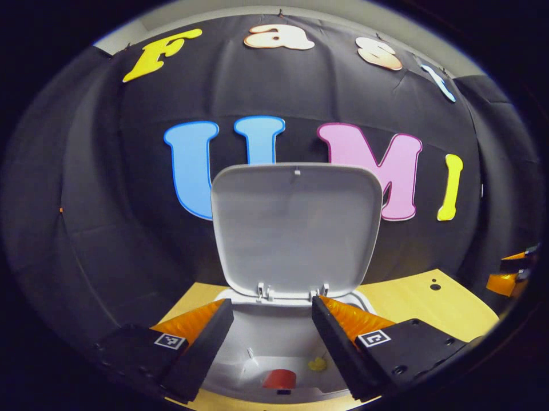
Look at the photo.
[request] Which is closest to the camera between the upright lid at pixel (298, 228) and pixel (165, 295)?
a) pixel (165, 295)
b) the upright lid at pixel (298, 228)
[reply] b
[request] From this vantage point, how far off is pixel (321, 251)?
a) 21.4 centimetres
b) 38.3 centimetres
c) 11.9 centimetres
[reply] a
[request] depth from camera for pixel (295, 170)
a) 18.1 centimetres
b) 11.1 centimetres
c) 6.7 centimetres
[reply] a
